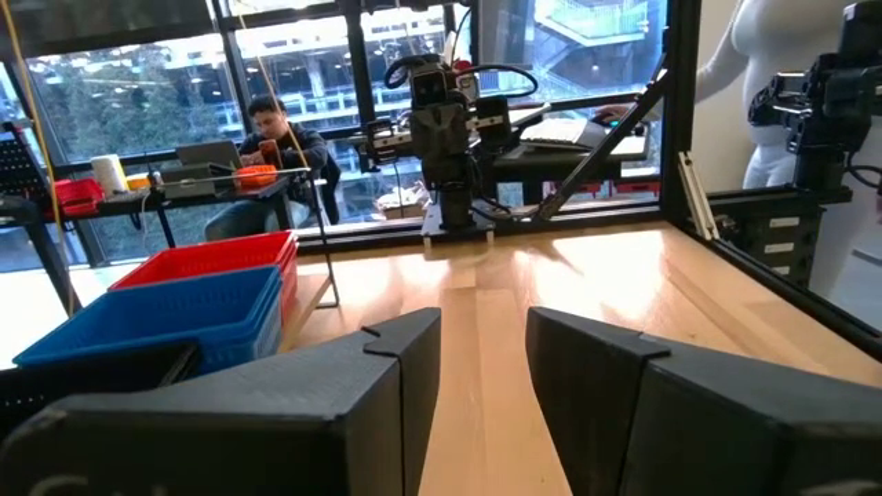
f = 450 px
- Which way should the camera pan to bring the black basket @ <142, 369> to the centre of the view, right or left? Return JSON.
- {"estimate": "left"}
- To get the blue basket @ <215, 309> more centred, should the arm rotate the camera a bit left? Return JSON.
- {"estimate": "yes"}
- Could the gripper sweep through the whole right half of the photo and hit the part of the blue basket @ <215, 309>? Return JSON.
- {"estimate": "no"}
